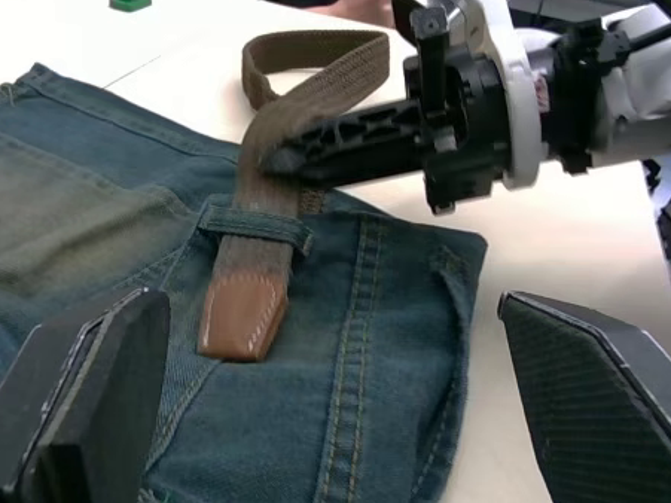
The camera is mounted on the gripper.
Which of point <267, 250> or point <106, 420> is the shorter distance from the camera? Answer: It's point <106, 420>.
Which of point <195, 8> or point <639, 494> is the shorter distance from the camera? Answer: It's point <639, 494>.
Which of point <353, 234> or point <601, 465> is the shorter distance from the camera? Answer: It's point <601, 465>.
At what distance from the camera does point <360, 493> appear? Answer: Close to 181 millimeters.
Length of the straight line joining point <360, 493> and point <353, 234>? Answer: Around 137 millimeters, point to point.
